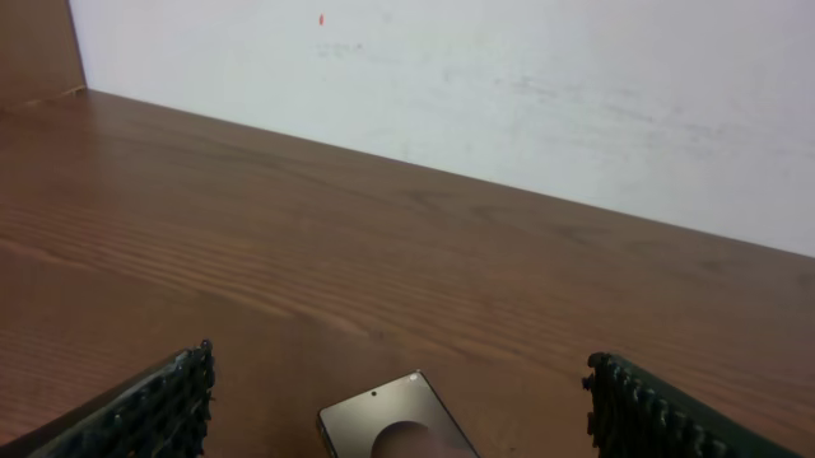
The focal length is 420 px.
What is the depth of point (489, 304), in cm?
38.2
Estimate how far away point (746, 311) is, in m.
0.464
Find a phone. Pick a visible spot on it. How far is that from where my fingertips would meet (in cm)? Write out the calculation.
Where the fingertips would meet: at (406, 375), depth ≈ 9.5 cm
Phone: at (389, 424), depth ≈ 25.1 cm
Ahead = object depth - fingertip depth = 25.1 - 9.5 = 15.6 cm
Right of the fingertips ≈ -1.2 cm
Down from the fingertips ≈ 8.5 cm
Distance = √(ahead² + right² + down²) = √(15.6² + (-1.2)² + 8.5²) = 17.8 cm
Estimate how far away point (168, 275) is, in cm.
33.0
